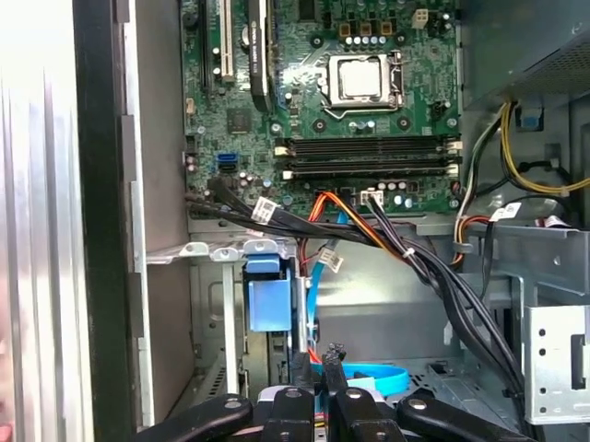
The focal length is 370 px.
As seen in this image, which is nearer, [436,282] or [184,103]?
[436,282]

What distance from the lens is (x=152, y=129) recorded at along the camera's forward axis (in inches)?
9.78

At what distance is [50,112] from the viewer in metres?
0.344

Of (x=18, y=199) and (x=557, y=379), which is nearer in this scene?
(x=557, y=379)

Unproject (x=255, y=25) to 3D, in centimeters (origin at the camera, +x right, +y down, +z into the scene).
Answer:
(-2.8, -14.1, 25.6)

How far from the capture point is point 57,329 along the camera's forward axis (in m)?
0.350

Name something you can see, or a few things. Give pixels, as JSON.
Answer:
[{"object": "blue cable", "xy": [395, 379]}]

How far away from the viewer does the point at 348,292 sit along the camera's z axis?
1.143 ft

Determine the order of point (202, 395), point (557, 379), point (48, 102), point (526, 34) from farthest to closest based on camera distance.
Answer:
1. point (48, 102)
2. point (202, 395)
3. point (526, 34)
4. point (557, 379)

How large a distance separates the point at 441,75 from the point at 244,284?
26.5 cm

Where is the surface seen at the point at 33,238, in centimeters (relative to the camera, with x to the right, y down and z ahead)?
(-25.1, 1.2, 34.6)

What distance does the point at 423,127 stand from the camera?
32.6cm

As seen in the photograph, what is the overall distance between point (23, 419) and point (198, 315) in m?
0.206

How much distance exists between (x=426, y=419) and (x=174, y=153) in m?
0.263

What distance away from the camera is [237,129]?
32.4 centimetres

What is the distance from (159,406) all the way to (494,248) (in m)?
0.260

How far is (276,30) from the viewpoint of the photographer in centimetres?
32.4

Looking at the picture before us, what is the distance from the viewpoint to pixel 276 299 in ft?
0.620
